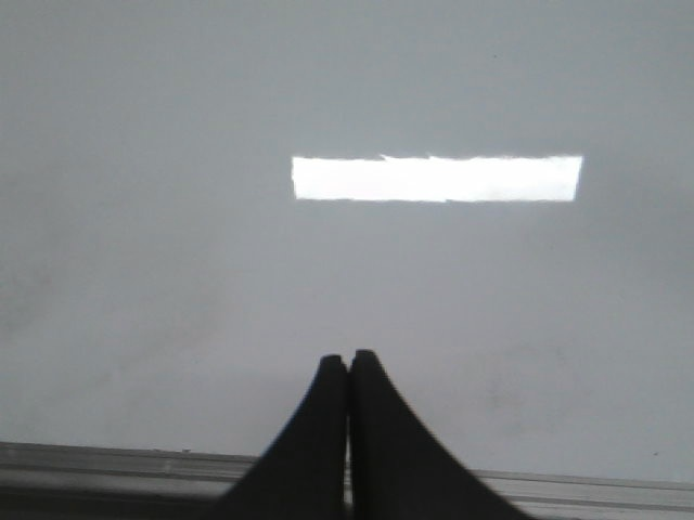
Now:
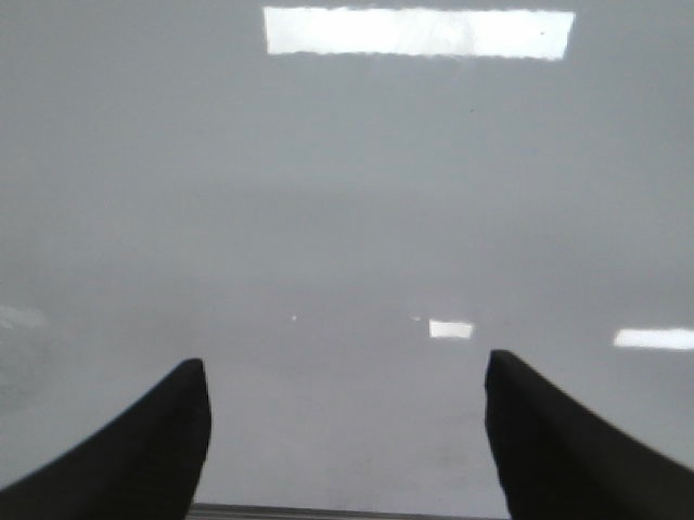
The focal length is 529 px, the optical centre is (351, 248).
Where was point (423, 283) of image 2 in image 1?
[462, 207]
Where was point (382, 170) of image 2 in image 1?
[414, 104]
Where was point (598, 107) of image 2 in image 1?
[626, 46]
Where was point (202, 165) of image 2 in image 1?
[237, 102]
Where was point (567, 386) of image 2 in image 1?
[638, 315]
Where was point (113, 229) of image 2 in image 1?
[143, 159]
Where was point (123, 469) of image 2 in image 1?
on the gripper
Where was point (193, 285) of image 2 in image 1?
[218, 211]
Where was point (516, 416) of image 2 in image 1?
on the gripper
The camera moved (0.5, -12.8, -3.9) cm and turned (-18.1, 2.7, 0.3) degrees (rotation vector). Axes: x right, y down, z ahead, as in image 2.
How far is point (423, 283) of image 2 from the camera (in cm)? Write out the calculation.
Match in image 1: (462, 207)
Lens distortion: small
Corrected for the turn = (462, 207) rotated by (18.1, -2.7, -0.3) degrees = (443, 29)
Shift in y = 29 - 283 = -254 px
Pixels from centre = 29 - 248 = -219 px
Depth = (focal length × move down - pixels from centre × move ahead) / shift = (529 × (-12.8) - (-219) × (-3.9)) / (-254) = (-6771.2 - 854.1) / (-254) = -7625.3 / (-254) = 30.0 cm
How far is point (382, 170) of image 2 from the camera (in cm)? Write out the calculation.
Match in image 1: (414, 104)
Lens distortion: small
Corrected for the turn = (414, 104) rotated by (18.1, -2.7, -0.3) degrees = (395, -99)
Shift in y = -99 - 170 = -269 px
Pixels from centre = -99 - 248 = -347 px
Depth = (focal length × move down - pixels from centre × move ahead) / shift = (529 × (-12.8) - (-347) × (-3.9)) / (-269) = (-6771.2 - 1353.3) / (-269) = -8124.5 / (-269) = 30.2 cm
